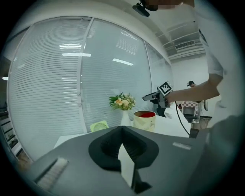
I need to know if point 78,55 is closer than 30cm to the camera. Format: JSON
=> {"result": false}
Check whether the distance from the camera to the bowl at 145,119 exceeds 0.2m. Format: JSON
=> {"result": true}
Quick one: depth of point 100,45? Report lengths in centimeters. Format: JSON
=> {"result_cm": 48.8}
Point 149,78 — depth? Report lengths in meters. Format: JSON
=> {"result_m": 0.938}
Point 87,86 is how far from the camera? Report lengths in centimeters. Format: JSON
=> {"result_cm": 46.0}
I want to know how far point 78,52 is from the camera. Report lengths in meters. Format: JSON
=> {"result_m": 0.379}
